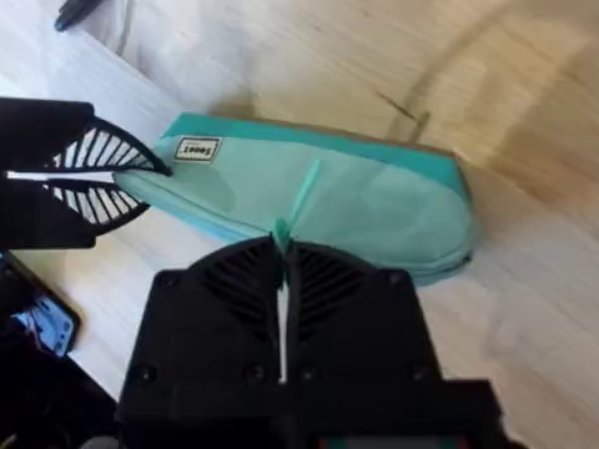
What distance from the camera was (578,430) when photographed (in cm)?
31.3

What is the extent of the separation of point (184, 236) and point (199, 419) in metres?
0.315

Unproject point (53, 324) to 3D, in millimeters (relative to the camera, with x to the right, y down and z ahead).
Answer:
(-284, 116, 514)

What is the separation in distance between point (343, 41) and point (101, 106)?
0.739 feet

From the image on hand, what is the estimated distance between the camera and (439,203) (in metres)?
0.245

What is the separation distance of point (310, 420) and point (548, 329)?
257 mm

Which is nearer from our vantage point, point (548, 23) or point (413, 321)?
point (413, 321)

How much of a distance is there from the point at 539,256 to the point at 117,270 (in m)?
0.371

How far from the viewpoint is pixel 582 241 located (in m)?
0.276

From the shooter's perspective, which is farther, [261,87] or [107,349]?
[107,349]

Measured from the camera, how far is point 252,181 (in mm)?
274

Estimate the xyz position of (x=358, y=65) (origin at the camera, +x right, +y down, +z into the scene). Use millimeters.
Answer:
(38, -102, 292)

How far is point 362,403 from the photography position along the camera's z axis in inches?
4.01

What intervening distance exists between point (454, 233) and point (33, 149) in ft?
0.773

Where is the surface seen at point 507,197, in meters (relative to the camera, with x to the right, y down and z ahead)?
(0.126, -0.016, 0.284)

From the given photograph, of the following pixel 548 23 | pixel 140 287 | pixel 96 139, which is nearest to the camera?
pixel 548 23

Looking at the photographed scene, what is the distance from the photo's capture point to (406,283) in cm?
14.5

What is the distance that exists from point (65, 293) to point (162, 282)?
42.4 cm

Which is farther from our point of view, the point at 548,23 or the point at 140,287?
the point at 140,287

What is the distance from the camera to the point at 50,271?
50.0 centimetres

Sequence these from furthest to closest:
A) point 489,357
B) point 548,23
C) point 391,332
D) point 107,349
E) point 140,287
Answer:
point 107,349
point 140,287
point 489,357
point 548,23
point 391,332

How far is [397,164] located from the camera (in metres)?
0.266

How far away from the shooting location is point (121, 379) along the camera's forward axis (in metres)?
0.510
